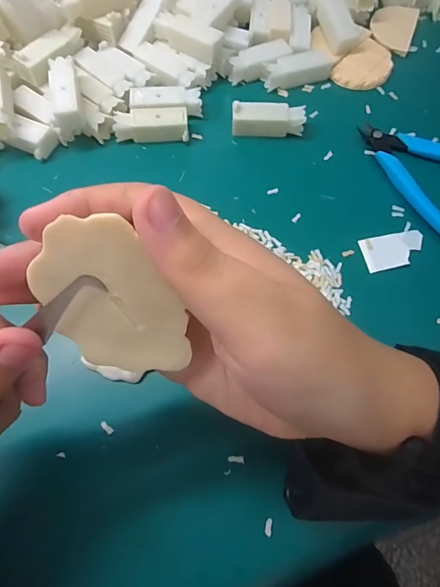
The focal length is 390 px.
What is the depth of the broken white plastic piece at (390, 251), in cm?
29.5
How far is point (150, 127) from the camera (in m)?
0.32
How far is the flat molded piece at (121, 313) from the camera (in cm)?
14.4
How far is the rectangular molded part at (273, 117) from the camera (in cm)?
33.2
